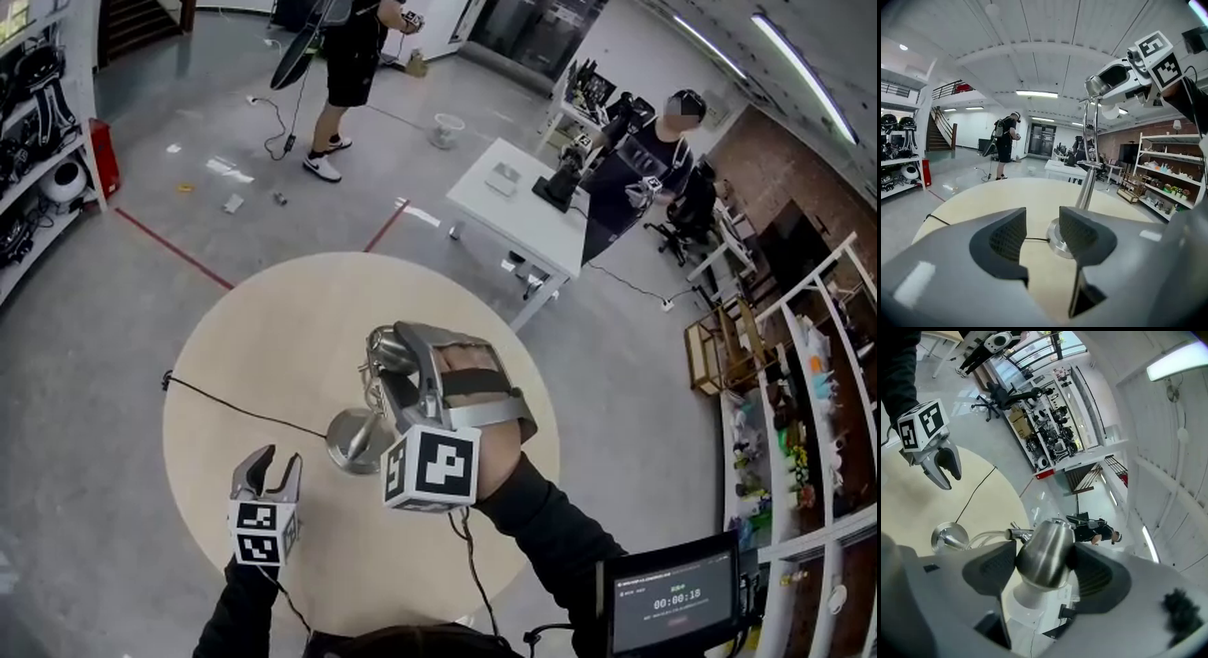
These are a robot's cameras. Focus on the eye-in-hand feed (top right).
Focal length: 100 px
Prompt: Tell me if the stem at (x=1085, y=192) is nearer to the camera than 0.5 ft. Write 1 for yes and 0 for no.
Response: 0

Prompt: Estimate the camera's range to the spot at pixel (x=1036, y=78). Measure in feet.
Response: 7.2 ft

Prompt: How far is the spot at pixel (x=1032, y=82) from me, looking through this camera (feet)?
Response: 7.8 ft

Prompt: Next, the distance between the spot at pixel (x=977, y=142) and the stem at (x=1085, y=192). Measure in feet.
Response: 18.0 ft

